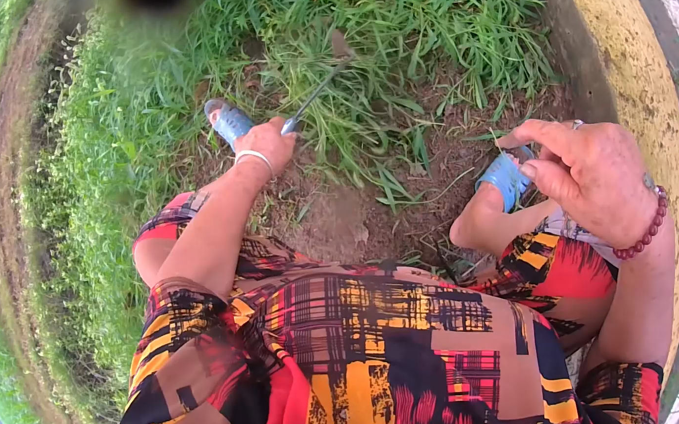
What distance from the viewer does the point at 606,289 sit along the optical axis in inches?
7.86

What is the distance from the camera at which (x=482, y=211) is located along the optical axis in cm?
50.6

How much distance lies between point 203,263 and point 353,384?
202 millimetres

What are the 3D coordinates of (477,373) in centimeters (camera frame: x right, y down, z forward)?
(10.2, 12.4, 18.8)

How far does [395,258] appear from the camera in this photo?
65.6 cm

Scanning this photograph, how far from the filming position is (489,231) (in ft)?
1.553

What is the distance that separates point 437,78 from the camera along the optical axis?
61.5cm

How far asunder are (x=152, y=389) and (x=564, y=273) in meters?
0.367

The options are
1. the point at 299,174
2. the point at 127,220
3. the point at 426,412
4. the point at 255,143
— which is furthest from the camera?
the point at 127,220

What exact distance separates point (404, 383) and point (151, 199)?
0.972 m

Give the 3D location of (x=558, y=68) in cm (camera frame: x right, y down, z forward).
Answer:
(50.2, -31.3, 49.8)

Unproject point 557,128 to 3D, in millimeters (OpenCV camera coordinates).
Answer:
(155, -55, 168)

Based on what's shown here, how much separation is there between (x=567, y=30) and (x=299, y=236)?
0.794 meters

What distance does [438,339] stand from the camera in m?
0.216

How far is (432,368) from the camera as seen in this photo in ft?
0.650

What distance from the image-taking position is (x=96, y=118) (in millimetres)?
1185

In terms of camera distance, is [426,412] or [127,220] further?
[127,220]

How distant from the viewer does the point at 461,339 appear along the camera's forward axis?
21.2 centimetres

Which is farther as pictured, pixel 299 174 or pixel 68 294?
pixel 68 294

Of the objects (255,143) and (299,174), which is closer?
(255,143)

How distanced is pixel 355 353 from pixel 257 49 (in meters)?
0.825

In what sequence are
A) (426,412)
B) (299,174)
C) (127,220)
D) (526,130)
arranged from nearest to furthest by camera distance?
1. (426,412)
2. (526,130)
3. (299,174)
4. (127,220)
